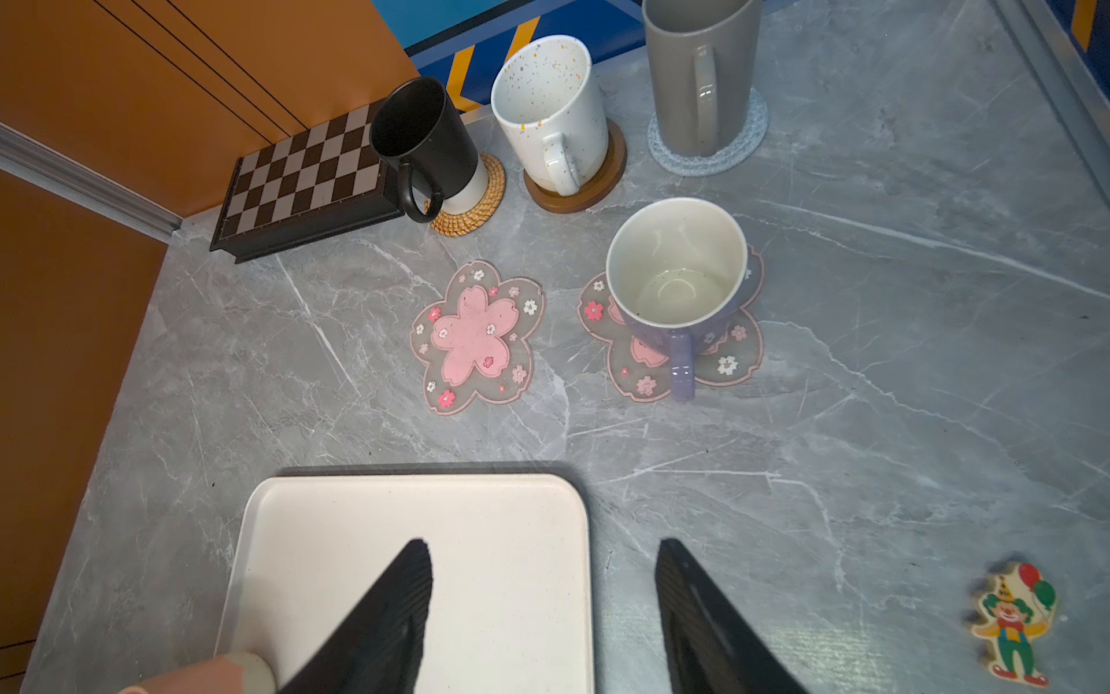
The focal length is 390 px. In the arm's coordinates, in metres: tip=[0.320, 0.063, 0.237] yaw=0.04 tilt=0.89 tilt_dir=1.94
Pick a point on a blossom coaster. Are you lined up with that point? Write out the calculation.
Blossom coaster: pixel (468, 336)
Spot straight below the gripper: (649, 514)
Offset right in the picture ≈ -0.164 m
Offset up in the picture ≈ 0.155 m
Picture right, in the arm's axes = (cos(yaw), sin(yaw)) = (cos(0.04), sin(0.04)) = (0.999, 0.040)
Picture up, in the arm's axes = (-sin(yaw), cos(yaw)) = (-0.040, 0.999)
Move = offset right × picture right + offset up × picture up = -0.164 × (0.999, 0.040) + 0.155 × (-0.040, 0.999) = (-0.170, 0.148) m
Target = tip + move = (0.320, 0.063) + (-0.170, 0.148) = (0.150, 0.211) m
Length of the move = √((-0.170)² + 0.148²) = 0.225 m
Lined up (within 0.02 m)? 0.225 ≥ 0.02, so no
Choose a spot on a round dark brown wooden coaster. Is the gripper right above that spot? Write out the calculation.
Round dark brown wooden coaster: pixel (599, 186)
Spot straight below the gripper: (649, 514)
Offset right in the picture ≈ -0.019 m
Offset up in the picture ≈ 0.279 m
Picture right, in the arm's axes = (cos(yaw), sin(yaw)) = (cos(0.04), sin(0.04)) = (0.999, 0.040)
Picture up, in the arm's axes = (-sin(yaw), cos(yaw)) = (-0.040, 0.999)
Move = offset right × picture right + offset up × picture up = -0.019 × (0.999, 0.040) + 0.279 × (-0.040, 0.999) = (-0.030, 0.278) m
Target = tip + move = (0.320, 0.063) + (-0.030, 0.278) = (0.290, 0.341) m
Length of the move = √((-0.030)² + 0.278²) = 0.280 m
Lined up (within 0.02 m)? 0.280 ≥ 0.02, so no
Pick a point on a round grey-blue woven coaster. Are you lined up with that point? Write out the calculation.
Round grey-blue woven coaster: pixel (680, 165)
Spot straight below the gripper: (649, 514)
Offset right in the picture ≈ 0.057 m
Offset up in the picture ≈ 0.283 m
Picture right, in the arm's axes = (cos(yaw), sin(yaw)) = (cos(0.04), sin(0.04)) = (0.999, 0.040)
Picture up, in the arm's axes = (-sin(yaw), cos(yaw)) = (-0.040, 0.999)
Move = offset right × picture right + offset up × picture up = 0.057 × (0.999, 0.040) + 0.283 × (-0.040, 0.999) = (0.046, 0.285) m
Target = tip + move = (0.320, 0.063) + (0.046, 0.285) = (0.366, 0.348) m
Length of the move = √(0.046² + 0.285²) = 0.289 m
Lined up (within 0.02 m)? 0.289 ≥ 0.02, so no
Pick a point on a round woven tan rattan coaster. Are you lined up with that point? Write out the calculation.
Round woven tan rattan coaster: pixel (452, 225)
Spot straight below the gripper: (649, 514)
Offset right in the picture ≈ -0.192 m
Offset up in the picture ≈ 0.285 m
Picture right, in the arm's axes = (cos(yaw), sin(yaw)) = (cos(0.04), sin(0.04)) = (0.999, 0.040)
Picture up, in the arm's axes = (-sin(yaw), cos(yaw)) = (-0.040, 0.999)
Move = offset right × picture right + offset up × picture up = -0.192 × (0.999, 0.040) + 0.285 × (-0.040, 0.999) = (-0.203, 0.277) m
Target = tip + move = (0.320, 0.063) + (-0.203, 0.277) = (0.117, 0.340) m
Length of the move = √((-0.203)² + 0.277²) = 0.343 m
Lined up (within 0.02 m)? 0.343 ≥ 0.02, so no
